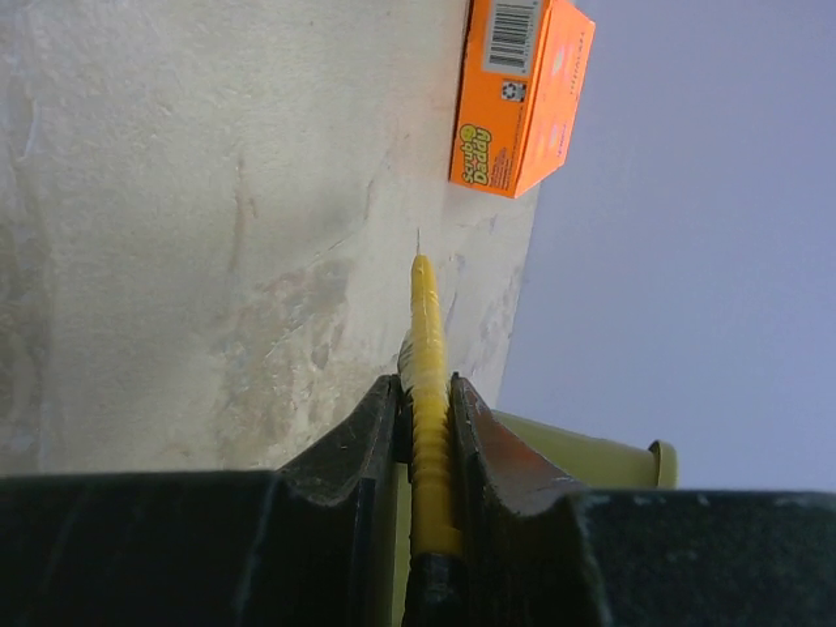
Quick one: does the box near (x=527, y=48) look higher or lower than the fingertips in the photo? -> higher
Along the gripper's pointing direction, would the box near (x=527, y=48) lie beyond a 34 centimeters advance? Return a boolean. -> false
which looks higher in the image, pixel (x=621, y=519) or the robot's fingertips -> the robot's fingertips
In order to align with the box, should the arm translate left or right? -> right
